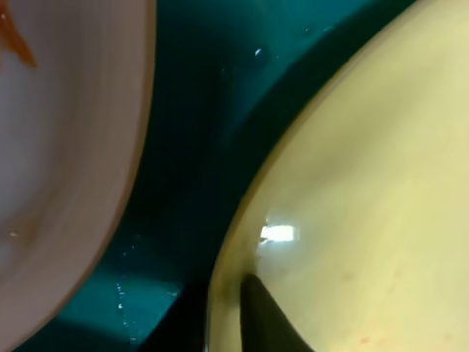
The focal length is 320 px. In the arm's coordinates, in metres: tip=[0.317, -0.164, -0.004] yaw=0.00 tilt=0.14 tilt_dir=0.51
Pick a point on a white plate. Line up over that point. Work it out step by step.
White plate: at (26, 135)
Spot straight below the gripper: (222, 289)
Error right in the image ≈ -0.044 m
Error up in the image ≈ 0.049 m
Image right, in the arm's axes = (cos(yaw), sin(yaw)) = (cos(0.00), sin(0.00)) = (1.000, 0.000)
Image up, in the arm's axes = (-sin(yaw), cos(yaw)) = (0.000, 1.000)
Move = error right * image right + error up * image up = -0.044 * (1.000, 0.000) + 0.049 * (0.000, 1.000) = (-0.044, 0.049) m
New position = tip + move = (0.317, -0.164) + (-0.044, 0.049) = (0.273, -0.115) m
Distance to move = sqrt((-0.044)^2 + 0.049^2) = 0.066 m
Lined up already (within 0.02 m)? 0.066 >= 0.02, so no
